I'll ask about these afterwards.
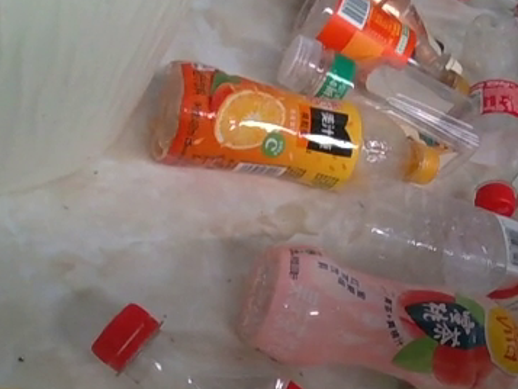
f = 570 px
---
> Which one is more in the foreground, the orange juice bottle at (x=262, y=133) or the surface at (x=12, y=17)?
Closer: the surface at (x=12, y=17)
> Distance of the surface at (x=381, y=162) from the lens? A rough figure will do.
39 centimetres.
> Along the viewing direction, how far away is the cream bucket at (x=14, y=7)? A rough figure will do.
It's roughly 20 centimetres from the lens.
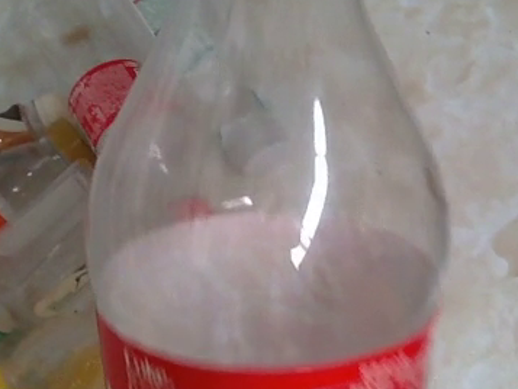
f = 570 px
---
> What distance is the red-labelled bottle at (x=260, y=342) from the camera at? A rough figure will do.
The depth is 7 centimetres.
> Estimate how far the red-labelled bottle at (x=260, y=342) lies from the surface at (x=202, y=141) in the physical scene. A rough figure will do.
3 centimetres or so.
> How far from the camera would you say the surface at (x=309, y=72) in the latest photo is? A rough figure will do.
The camera is 8 centimetres from the surface at (x=309, y=72) in the latest photo.
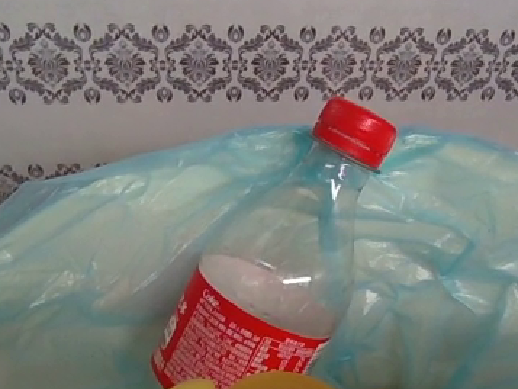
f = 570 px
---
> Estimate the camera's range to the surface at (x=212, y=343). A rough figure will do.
21 centimetres from the camera.
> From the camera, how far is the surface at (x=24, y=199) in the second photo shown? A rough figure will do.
That's 39 centimetres.
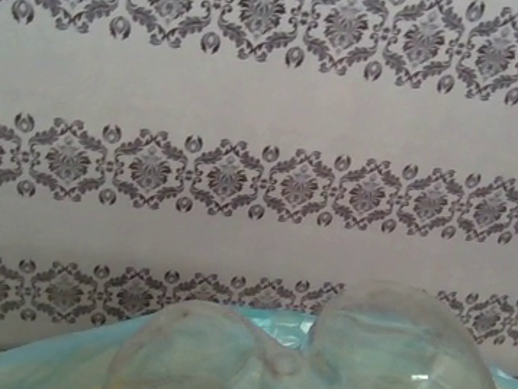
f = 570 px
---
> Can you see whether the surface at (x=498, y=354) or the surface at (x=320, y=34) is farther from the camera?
The surface at (x=498, y=354), it's more distant.
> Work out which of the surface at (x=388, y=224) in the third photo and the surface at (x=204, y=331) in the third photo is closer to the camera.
The surface at (x=204, y=331) in the third photo is nearer the lens.
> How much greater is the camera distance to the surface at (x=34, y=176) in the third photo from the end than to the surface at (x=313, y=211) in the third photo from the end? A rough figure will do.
32 centimetres farther.
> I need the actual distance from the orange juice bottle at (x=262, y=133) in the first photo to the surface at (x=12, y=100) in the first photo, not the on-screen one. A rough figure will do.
approx 15 centimetres
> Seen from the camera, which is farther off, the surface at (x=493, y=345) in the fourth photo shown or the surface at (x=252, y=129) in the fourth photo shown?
Farther: the surface at (x=493, y=345) in the fourth photo shown
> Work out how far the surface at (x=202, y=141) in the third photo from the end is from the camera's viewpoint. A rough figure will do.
It's roughly 8 centimetres from the lens.
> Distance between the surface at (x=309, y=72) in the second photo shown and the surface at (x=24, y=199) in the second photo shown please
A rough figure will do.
They're about 35 centimetres apart.
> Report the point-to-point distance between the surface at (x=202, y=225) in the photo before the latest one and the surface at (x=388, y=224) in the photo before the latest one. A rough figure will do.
Around 8 centimetres, point to point.
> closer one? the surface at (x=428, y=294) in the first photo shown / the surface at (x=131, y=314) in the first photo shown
The surface at (x=131, y=314) in the first photo shown is nearer.
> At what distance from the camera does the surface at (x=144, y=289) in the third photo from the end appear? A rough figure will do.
The depth is 8 centimetres.
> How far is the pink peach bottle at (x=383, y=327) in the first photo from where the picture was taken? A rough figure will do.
It's about 30 centimetres away.
